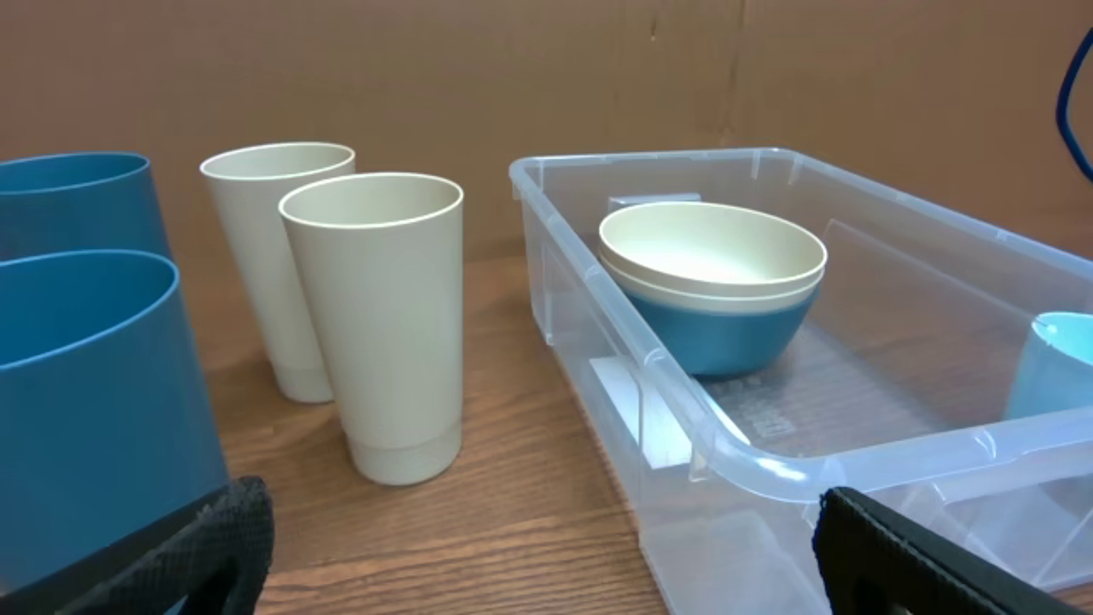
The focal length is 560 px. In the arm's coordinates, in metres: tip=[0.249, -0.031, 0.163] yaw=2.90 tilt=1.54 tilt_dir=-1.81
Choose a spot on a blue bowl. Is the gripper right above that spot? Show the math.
Blue bowl: pixel (723, 344)
Going straight down, the gripper lands: below the picture
Gap right in the picture ≈ 0.122 m
Gap up in the picture ≈ 0.257 m
Picture right, in the arm's axes = (cos(yaw), sin(yaw)) = (cos(2.90), sin(2.90)) = (-0.971, 0.239)
Picture up, in the arm's axes = (-sin(yaw), cos(yaw)) = (-0.239, -0.971)
Move = gap right · picture right + gap up · picture up = 0.122 · (-0.971, 0.239) + 0.257 · (-0.239, -0.971) = (-0.180, -0.220) m
New position = tip + move = (0.249, -0.031) + (-0.180, -0.220) = (0.069, -0.251) m
Length of the move = √((-0.180)² + (-0.220)²) = 0.284 m
Lined up (within 0.02 m)? 0.284 ≥ 0.02, so no
